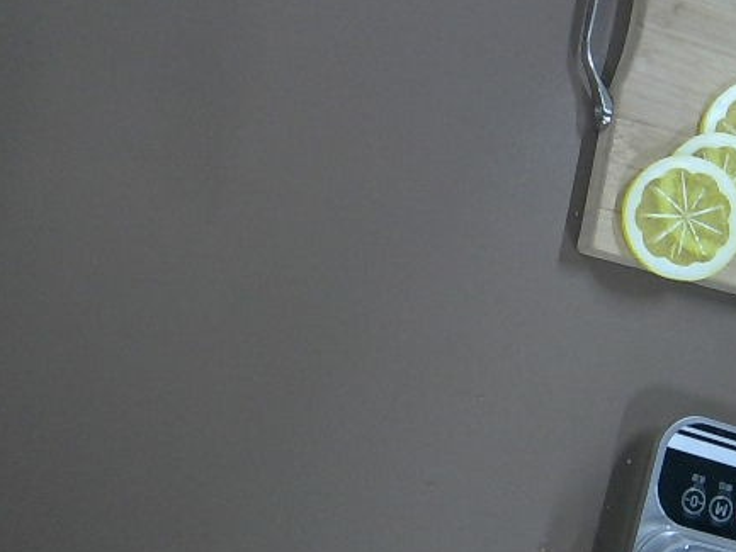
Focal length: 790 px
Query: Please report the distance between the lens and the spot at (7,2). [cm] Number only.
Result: 34.4
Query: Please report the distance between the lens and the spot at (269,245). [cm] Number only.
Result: 35.6
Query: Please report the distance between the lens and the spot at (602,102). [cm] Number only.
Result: 37.3
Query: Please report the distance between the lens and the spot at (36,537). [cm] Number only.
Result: 33.2
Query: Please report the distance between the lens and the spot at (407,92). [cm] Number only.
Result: 37.0
